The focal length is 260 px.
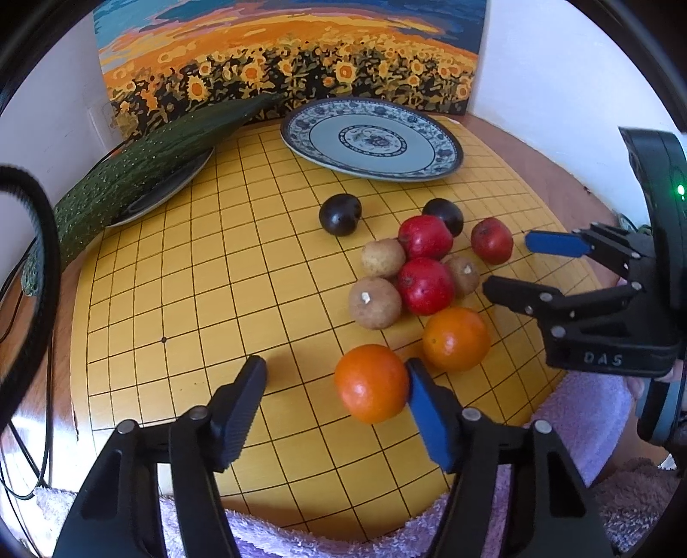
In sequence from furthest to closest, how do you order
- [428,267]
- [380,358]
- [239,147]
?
[239,147], [428,267], [380,358]

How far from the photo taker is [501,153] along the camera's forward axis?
0.267 meters

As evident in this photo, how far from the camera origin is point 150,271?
5.84 inches

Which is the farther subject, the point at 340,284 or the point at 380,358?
the point at 340,284

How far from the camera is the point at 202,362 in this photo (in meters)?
0.123

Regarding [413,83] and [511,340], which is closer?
[511,340]

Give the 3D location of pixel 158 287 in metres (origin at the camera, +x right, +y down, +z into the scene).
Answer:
(-0.112, -0.003, 0.143)

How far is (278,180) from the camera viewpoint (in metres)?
0.194

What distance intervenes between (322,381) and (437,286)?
0.239 feet

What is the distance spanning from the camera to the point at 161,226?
0.552ft

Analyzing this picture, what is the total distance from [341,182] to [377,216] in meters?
0.044

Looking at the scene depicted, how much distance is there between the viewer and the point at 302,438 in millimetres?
109

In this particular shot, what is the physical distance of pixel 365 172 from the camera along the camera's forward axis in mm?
180

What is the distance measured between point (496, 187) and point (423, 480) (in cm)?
25.9

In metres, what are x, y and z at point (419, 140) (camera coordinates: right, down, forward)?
(0.092, -0.161, 0.233)

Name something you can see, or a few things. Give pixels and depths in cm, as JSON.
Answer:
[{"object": "blue patterned plate", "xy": [372, 142], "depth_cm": 22.2}, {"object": "yellow grid board", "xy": [172, 309], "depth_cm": 13.7}]

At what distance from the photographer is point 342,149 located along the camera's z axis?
8.35 inches

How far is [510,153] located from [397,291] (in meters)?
0.338
